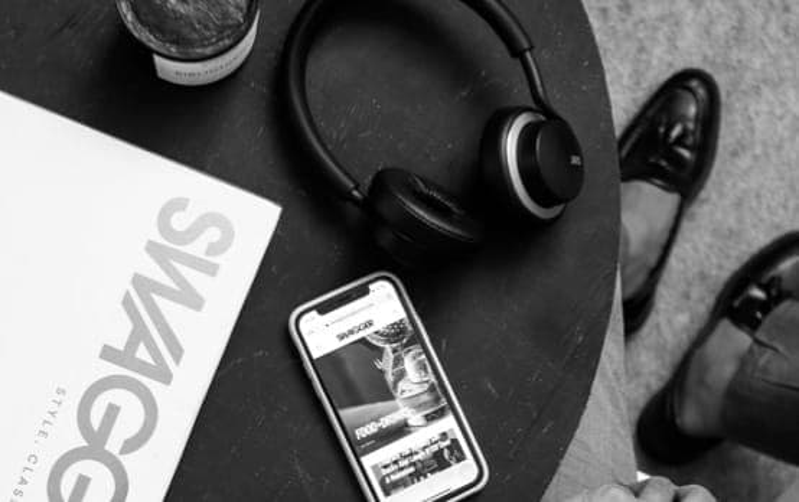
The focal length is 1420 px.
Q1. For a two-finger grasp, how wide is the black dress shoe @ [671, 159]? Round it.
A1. 0.09 m

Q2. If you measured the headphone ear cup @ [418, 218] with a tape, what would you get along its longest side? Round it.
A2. 0.07 m

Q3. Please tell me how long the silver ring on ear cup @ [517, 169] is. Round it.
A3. 0.07 m

